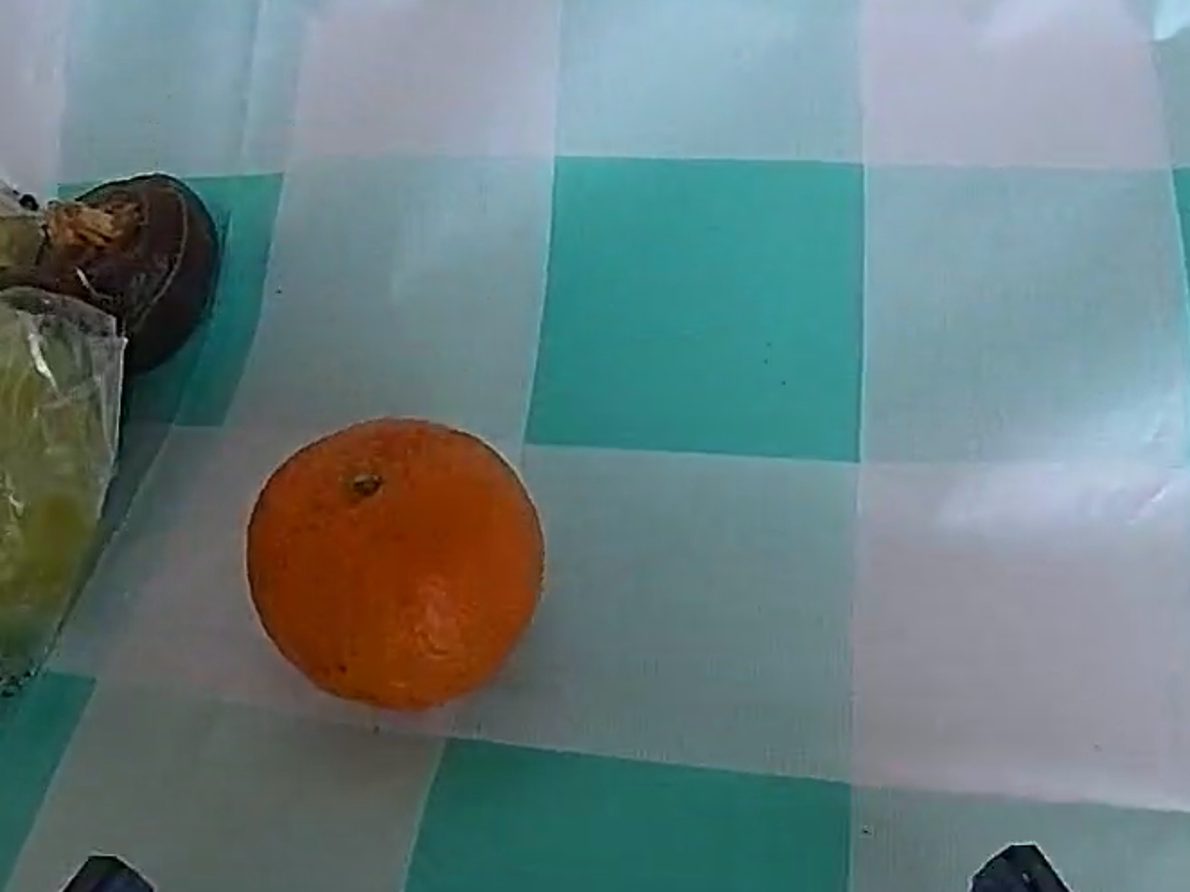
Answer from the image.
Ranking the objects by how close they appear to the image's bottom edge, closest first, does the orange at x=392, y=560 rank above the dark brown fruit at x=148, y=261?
yes
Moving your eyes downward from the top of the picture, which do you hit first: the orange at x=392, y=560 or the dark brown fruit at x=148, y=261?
the dark brown fruit
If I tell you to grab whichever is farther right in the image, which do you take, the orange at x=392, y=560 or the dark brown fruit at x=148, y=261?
the orange
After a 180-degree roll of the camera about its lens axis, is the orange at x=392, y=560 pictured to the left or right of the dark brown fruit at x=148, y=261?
left
